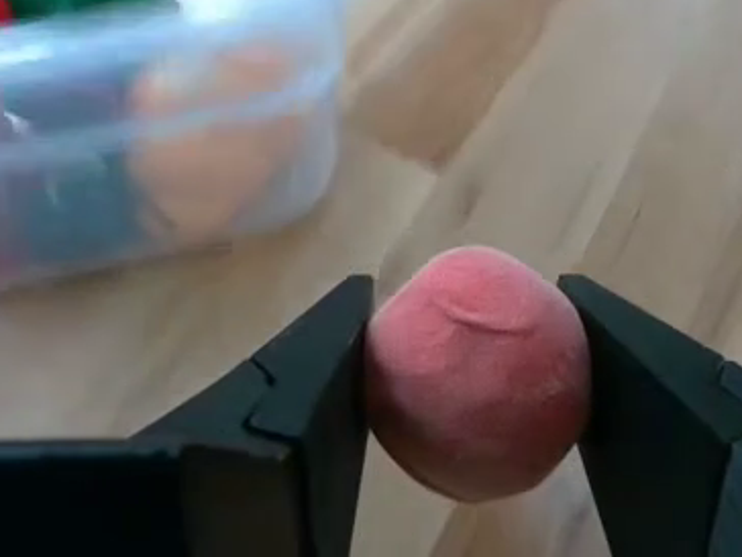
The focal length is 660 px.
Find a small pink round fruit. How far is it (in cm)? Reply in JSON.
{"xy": [478, 372], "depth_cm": 7.9}
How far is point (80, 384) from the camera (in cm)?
15.0
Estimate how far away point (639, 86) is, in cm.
20.2
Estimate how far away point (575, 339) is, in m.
0.086
